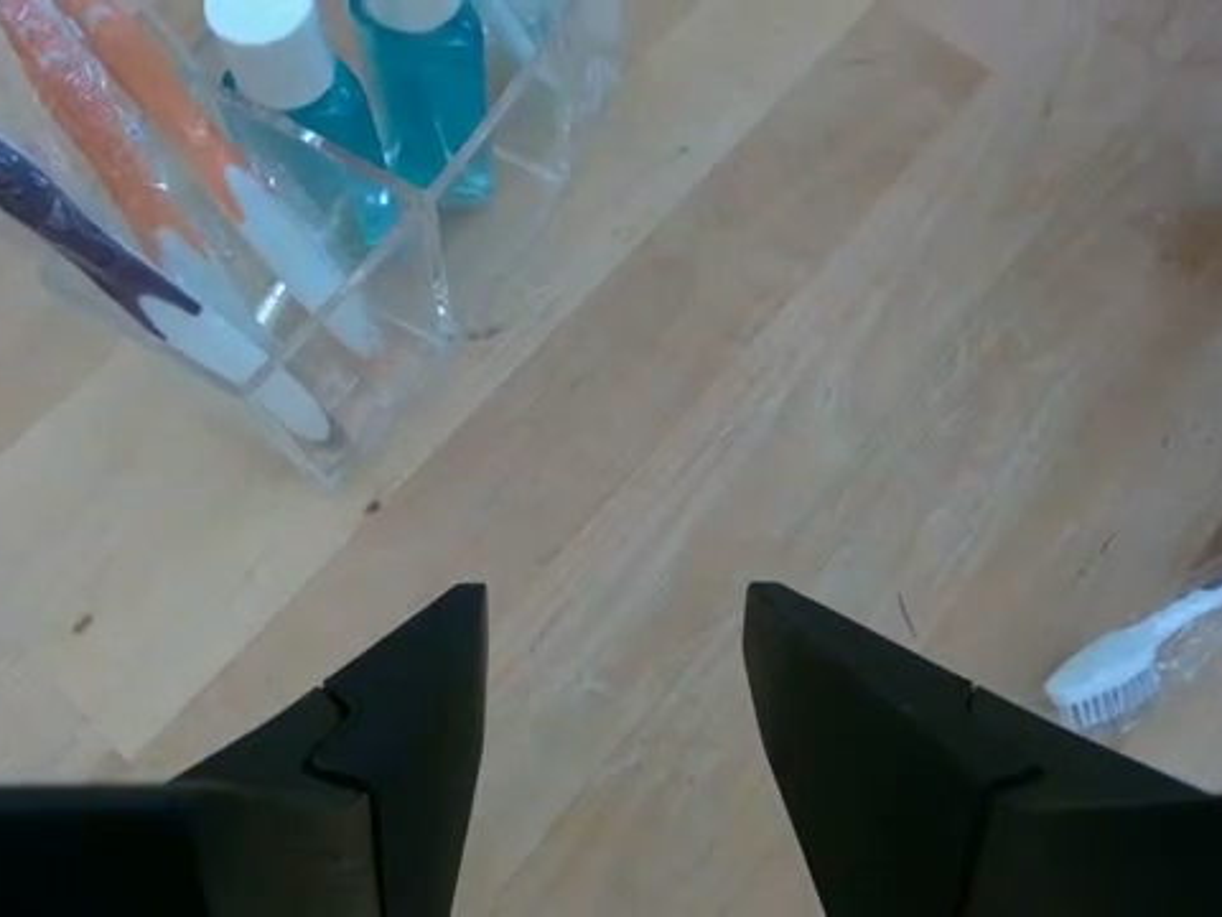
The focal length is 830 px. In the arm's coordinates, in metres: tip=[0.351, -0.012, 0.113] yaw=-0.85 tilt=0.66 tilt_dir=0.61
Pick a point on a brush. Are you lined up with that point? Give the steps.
Brush: at (1103, 683)
Going straight down, the gripper lands at: (538, 669)
Error right in the picture ≈ 0.149 m
Error up in the picture ≈ -0.005 m
Picture right, in the arm's axes = (cos(yaw), sin(yaw)) = (cos(-0.85), sin(-0.85)) = (0.660, -0.751)
Picture up, in the arm's axes = (-sin(yaw), cos(yaw)) = (0.751, 0.660)
Move = error right × picture right + error up × picture up = 0.149 × (0.660, -0.751) + (-0.005) × (0.751, 0.660) = (0.095, -0.115) m
New position = tip + move = (0.351, -0.012) + (0.095, -0.115) = (0.446, -0.127) m
Distance to move = √(0.095² + (-0.115)²) = 0.149 m
Lined up (within 0.02 m)? 0.149 ≥ 0.02, so no
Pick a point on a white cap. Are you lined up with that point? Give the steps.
White cap: at (283, 64)
Going straight down, the gripper lands at: (538, 669)
Error right in the picture ≈ -0.060 m
Error up in the picture ≈ 0.118 m
Picture right, in the arm's axes = (cos(yaw), sin(yaw)) = (cos(-0.85), sin(-0.85)) = (0.660, -0.751)
Picture up, in the arm's axes = (-sin(yaw), cos(yaw)) = (0.751, 0.660)
Move = error right × picture right + error up × picture up = -0.060 × (0.660, -0.751) + 0.118 × (0.751, 0.660) = (0.049, 0.123) m
New position = tip + move = (0.351, -0.012) + (0.049, 0.123) = (0.400, 0.111) m
Distance to move = √(0.049² + 0.123²) = 0.132 m
Lined up (within 0.02 m)? 0.132 ≥ 0.02, so no
